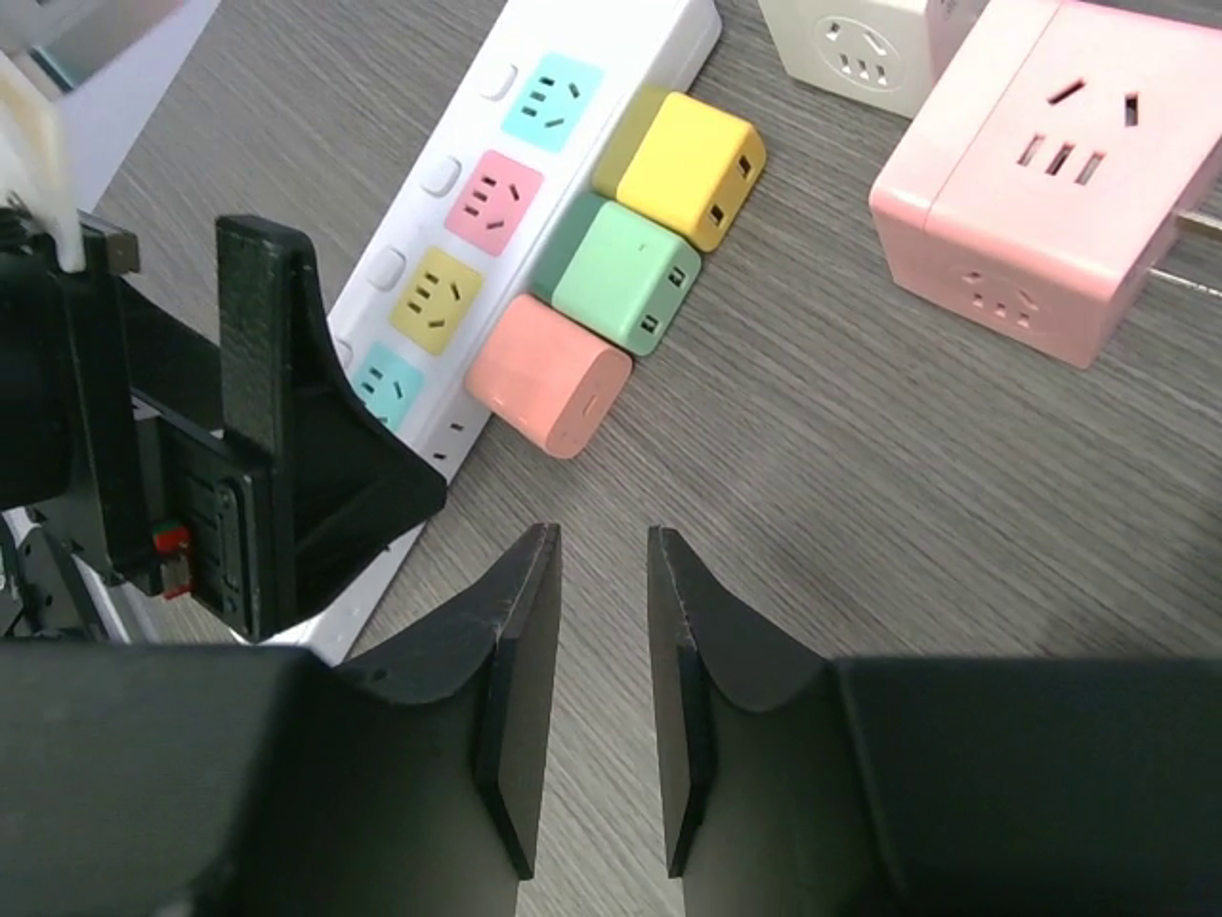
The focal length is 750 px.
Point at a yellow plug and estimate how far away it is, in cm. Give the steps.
Location: (688, 161)
Edges: (662, 224), (726, 113)
Size in pixels = √((726 - 662)² + (224 - 113)²) = 128 px
Real size ≈ 4.0 cm
Distance = focal length × real size / size in pixels = 750 × 4.0 / 128 = 23.4 cm
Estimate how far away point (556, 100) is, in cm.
26.7
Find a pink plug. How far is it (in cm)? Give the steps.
Location: (556, 373)
Edges: (487, 341), (604, 414)
Size in pixels = √((604 - 487)² + (414 - 341)²) = 138 px
Real size ≈ 4.8 cm
Distance = focal length × real size / size in pixels = 750 × 4.8 / 138 = 26.1 cm
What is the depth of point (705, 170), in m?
0.238
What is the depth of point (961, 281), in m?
0.191
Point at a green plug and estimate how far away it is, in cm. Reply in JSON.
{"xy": [621, 274], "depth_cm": 24.4}
